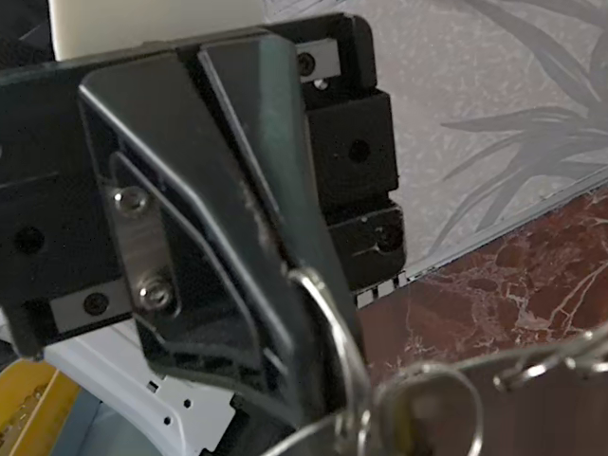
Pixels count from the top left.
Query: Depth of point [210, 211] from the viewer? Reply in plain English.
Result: Its depth is about 10.5 centimetres.
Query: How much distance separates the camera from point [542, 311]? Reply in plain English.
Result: Its depth is about 62.7 centimetres.
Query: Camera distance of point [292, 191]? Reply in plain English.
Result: Estimated at 10.8 centimetres.
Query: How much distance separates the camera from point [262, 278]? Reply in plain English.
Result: About 9.5 centimetres from the camera.
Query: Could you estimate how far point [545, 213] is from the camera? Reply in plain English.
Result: 71.4 centimetres from the camera.
